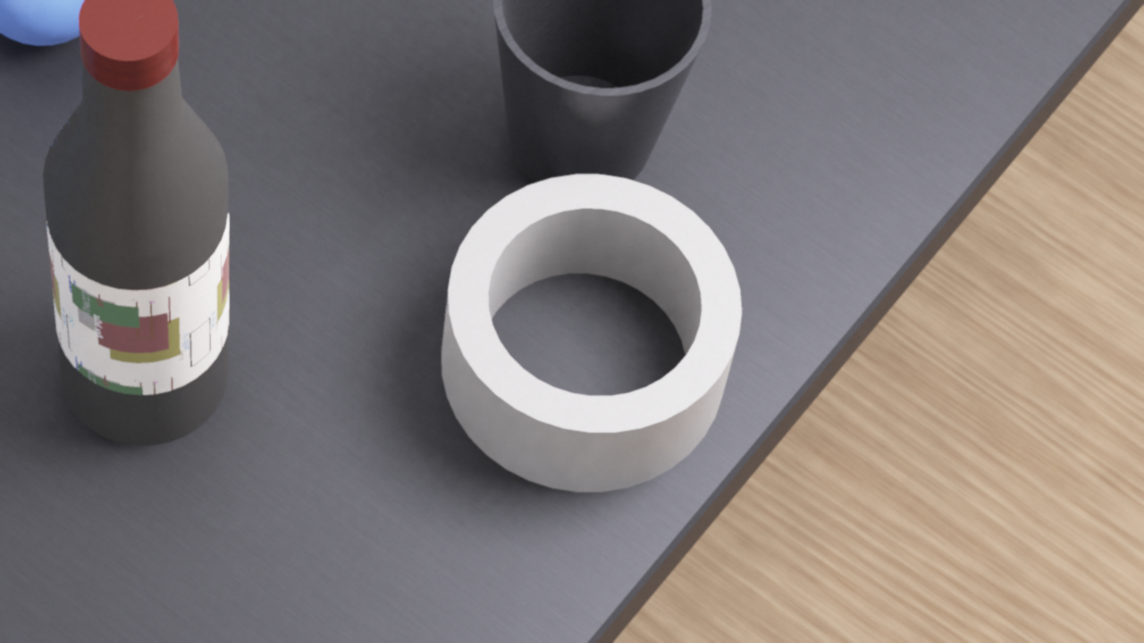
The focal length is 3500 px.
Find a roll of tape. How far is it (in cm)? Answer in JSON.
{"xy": [612, 246], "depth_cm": 127.8}
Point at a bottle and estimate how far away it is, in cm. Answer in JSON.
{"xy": [138, 235], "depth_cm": 112.2}
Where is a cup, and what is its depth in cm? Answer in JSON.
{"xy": [593, 56], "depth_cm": 132.5}
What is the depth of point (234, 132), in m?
1.31
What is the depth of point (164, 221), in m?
1.12
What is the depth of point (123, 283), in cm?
114.4
